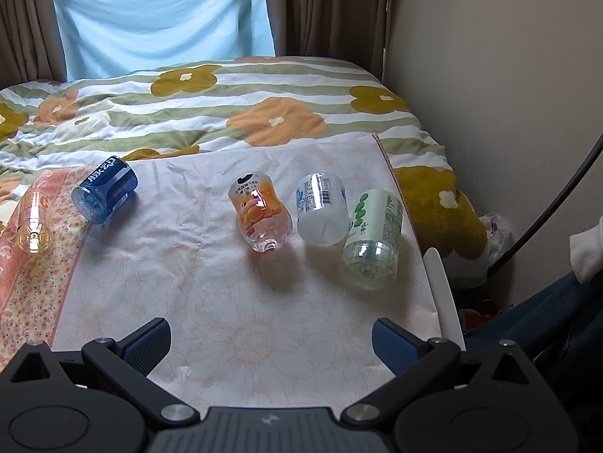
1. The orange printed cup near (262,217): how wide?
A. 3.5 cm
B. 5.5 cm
B
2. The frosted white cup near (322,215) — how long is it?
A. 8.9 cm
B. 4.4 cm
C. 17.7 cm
A
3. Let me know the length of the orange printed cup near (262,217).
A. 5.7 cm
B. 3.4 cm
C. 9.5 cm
C
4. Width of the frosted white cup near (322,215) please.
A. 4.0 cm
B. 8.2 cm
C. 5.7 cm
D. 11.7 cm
C
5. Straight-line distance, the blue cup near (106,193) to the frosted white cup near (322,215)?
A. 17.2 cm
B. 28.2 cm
B
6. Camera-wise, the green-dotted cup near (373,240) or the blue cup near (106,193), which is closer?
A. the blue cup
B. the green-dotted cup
B
